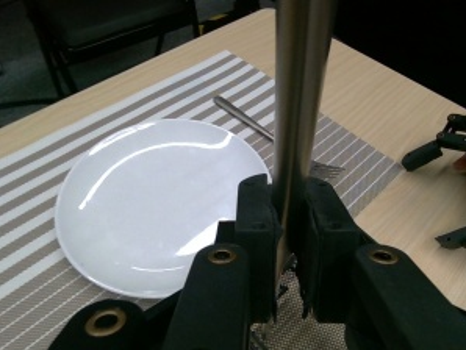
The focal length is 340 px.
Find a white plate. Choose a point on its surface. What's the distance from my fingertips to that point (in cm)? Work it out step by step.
Where the fingertips would meet: at (283, 210), depth ≈ 11.4 cm
White plate: at (147, 196), depth ≈ 33.4 cm
Forward = object depth − fingertip depth = 33.4 − 11.4 = 22.0 cm
Right of the fingertips ≈ -11.5 cm
Down from the fingertips ≈ 0.1 cm
Straight-line distance = √(forward² + right² + down²) = √(22.0² + (-11.5)² + 0.1²) = 24.8 cm
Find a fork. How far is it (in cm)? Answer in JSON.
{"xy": [329, 171], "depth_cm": 37.2}
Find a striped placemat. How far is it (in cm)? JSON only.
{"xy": [5, 289], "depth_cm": 27.8}
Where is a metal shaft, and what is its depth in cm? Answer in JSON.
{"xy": [304, 16], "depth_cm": 5.4}
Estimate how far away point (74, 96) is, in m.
0.422
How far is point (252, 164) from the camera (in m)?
0.353
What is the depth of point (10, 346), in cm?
25.3
